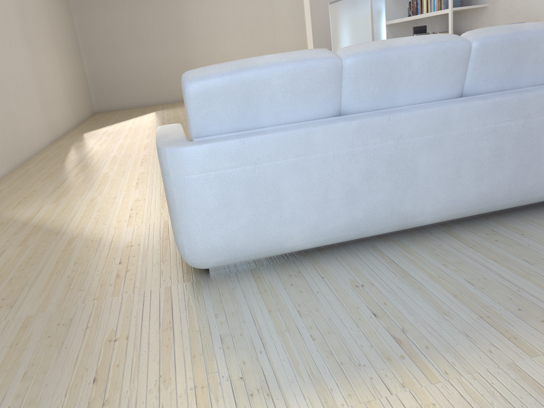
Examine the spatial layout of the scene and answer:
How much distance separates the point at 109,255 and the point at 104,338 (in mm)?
794

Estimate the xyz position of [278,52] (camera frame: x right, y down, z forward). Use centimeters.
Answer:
(17, -384, 1192)

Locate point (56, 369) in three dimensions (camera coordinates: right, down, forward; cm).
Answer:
(-68, 52, 148)

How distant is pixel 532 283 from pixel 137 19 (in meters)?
11.2

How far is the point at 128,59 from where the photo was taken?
36.8 ft

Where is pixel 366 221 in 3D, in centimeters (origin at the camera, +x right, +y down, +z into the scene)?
(40, 8, 201)

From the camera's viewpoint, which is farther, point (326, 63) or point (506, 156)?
point (506, 156)

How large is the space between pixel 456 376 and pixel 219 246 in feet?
3.26

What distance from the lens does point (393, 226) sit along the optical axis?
206cm

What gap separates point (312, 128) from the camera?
1844mm

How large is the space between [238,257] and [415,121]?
0.91 metres

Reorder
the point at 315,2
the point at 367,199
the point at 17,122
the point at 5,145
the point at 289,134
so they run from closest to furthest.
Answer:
1. the point at 289,134
2. the point at 367,199
3. the point at 5,145
4. the point at 17,122
5. the point at 315,2

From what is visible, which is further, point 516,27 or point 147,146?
point 147,146

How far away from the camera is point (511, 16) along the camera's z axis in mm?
4876

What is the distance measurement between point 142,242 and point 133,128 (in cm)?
532

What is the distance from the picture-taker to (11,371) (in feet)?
4.93

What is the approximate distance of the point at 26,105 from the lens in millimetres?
6014

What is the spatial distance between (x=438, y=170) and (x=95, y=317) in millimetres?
1506

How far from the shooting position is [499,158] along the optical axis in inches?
81.1

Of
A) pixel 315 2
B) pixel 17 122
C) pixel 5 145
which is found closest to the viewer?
pixel 5 145

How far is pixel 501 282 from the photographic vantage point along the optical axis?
65.5 inches

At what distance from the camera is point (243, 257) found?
1948 millimetres

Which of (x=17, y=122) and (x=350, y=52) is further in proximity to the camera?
(x=17, y=122)
